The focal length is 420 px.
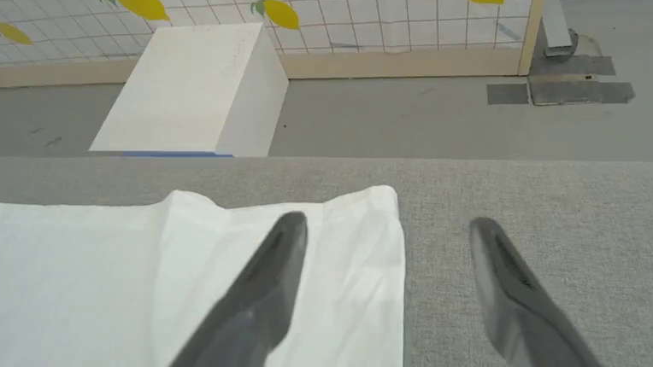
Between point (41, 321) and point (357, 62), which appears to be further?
point (357, 62)

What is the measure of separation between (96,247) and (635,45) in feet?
2.967

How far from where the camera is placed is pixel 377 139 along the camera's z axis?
762mm

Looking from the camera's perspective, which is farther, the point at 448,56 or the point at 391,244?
the point at 448,56

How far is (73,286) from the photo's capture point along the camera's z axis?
11.27 inches

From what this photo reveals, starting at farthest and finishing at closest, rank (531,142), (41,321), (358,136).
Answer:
1. (358,136)
2. (531,142)
3. (41,321)

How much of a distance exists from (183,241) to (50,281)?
3.93 inches

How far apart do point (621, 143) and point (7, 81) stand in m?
1.352

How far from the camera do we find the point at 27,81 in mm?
1071

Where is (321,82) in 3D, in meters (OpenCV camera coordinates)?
(-0.007, -0.209, 0.874)

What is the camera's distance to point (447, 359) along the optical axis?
0.204 m

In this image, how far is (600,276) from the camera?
8.28 inches

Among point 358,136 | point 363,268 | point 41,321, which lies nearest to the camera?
point 363,268

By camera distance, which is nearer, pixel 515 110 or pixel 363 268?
pixel 363 268

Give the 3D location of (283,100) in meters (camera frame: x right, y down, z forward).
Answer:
(-0.086, -0.170, 0.873)

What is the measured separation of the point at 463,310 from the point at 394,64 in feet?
2.139

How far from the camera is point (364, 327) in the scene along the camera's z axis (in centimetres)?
22.1

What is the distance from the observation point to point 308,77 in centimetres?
87.5

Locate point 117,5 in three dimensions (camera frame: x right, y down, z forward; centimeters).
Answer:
(-38.6, -33.2, 81.6)

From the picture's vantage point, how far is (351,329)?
223 mm

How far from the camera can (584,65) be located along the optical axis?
2.395 feet

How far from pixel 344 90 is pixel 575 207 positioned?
650 millimetres

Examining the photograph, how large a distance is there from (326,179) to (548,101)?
1.929 feet
